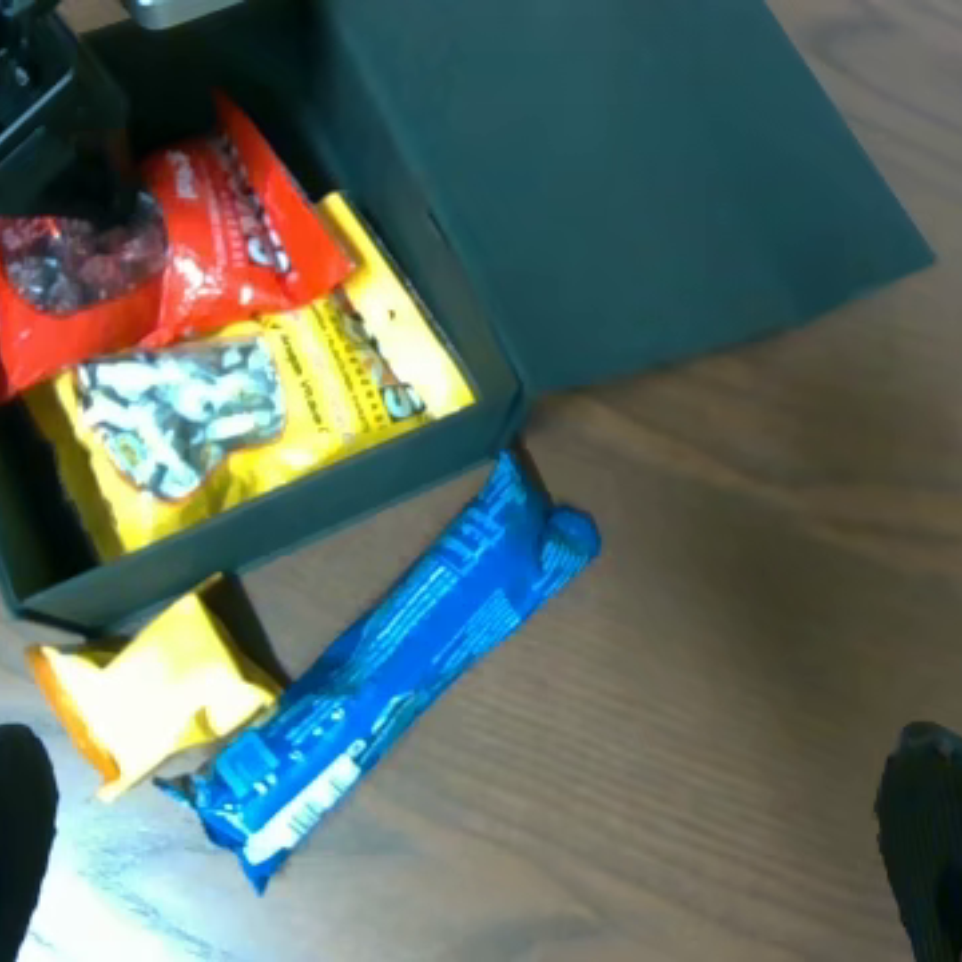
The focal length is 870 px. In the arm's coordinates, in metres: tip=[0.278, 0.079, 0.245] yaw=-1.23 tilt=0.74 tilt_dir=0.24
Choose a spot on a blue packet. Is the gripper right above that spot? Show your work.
Blue packet: at (519, 546)
Going straight down, the gripper lands at: (399, 763)
Offset right in the image ~ 0.041 m
Offset up in the image ~ 0.076 m
Image right, in the arm's axes = (cos(yaw), sin(yaw)) = (cos(-1.23), sin(-1.23)) = (0.334, -0.942)
Image up, in the arm's axes = (-sin(yaw), cos(yaw)) = (0.942, 0.334)
Move = offset right * image right + offset up * image up = 0.041 * (0.334, -0.942) + 0.076 * (0.942, 0.334) = (0.085, -0.013) m
Goal = tip + move = (0.278, 0.079) + (0.085, -0.013) = (0.363, 0.066) m
Length of the move = sqrt(0.085**2 + (-0.013)**2) = 0.086 m
Lined up (within 0.02 m)? 0.086 >= 0.02, so no
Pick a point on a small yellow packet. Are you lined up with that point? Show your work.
Small yellow packet: at (156, 698)
Going straight down, the gripper lands at: (399, 763)
Offset right in the image ~ -0.087 m
Offset up in the image ~ 0.021 m
Image right, in the arm's axes = (cos(yaw), sin(yaw)) = (cos(-1.23), sin(-1.23)) = (0.334, -0.942)
Image up, in the arm's axes = (-sin(yaw), cos(yaw)) = (0.942, 0.334)
Move = offset right * image right + offset up * image up = -0.087 * (0.334, -0.942) + 0.021 * (0.942, 0.334) = (-0.009, 0.089) m
Goal = tip + move = (0.278, 0.079) + (-0.009, 0.089) = (0.269, 0.168) m
Length of the move = sqrt((-0.009)**2 + 0.089**2) = 0.089 m
Lined up (within 0.02 m)? 0.089 >= 0.02, so no
